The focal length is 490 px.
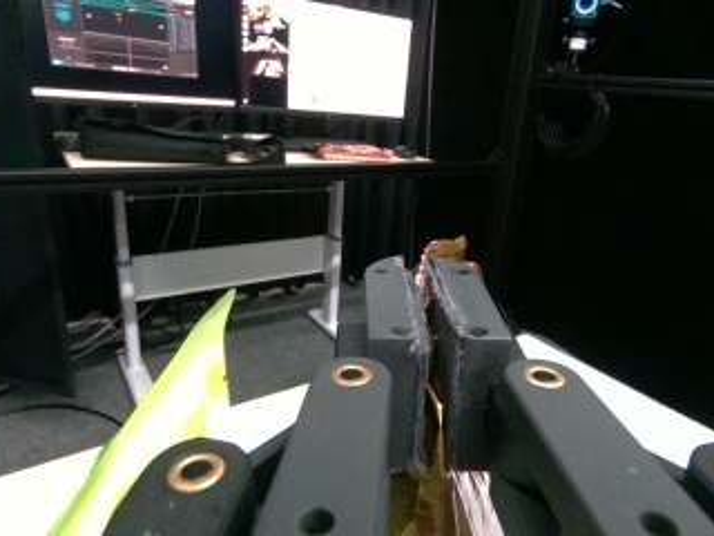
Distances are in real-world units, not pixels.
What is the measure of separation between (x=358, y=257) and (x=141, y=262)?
1.040 meters

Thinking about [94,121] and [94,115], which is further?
[94,115]

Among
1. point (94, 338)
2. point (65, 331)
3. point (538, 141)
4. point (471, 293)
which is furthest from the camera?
point (94, 338)

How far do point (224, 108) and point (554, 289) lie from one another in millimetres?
1173

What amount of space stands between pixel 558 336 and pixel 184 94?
1.356 m

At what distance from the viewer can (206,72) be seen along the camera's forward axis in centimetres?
143.8

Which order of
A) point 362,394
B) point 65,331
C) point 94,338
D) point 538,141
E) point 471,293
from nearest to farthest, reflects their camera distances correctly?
1. point 362,394
2. point 471,293
3. point 65,331
4. point 538,141
5. point 94,338

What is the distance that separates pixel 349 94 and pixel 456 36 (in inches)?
17.75

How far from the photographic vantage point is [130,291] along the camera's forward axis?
150.0 centimetres

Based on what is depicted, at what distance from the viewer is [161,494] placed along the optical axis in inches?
2.04

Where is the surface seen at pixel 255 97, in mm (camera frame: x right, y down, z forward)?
(-318, -538, 1537)

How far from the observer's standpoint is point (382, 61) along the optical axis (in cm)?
172.7

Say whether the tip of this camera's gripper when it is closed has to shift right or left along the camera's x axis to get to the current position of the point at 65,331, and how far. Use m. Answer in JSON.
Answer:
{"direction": "left", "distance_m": 0.754}

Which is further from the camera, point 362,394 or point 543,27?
point 543,27

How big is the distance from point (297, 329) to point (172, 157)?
100.8 centimetres

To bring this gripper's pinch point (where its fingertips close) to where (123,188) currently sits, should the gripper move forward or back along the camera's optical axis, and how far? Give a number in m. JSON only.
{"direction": "forward", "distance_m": 0.838}

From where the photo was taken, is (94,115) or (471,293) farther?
(94,115)

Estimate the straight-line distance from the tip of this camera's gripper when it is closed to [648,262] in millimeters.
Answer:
1354

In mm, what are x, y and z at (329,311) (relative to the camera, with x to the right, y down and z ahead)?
(-109, 173, 1936)

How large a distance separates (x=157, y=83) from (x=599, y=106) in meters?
1.230

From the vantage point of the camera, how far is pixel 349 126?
1854 mm

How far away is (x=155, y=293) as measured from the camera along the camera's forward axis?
159.8 cm

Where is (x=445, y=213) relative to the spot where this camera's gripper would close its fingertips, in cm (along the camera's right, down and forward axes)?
(27.1, -18.3, 144.0)

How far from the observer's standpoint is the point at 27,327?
127.1 centimetres

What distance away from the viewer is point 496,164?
4.899 ft

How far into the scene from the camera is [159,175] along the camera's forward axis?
0.980m

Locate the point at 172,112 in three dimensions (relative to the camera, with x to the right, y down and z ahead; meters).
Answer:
(-0.558, -0.472, 1.490)
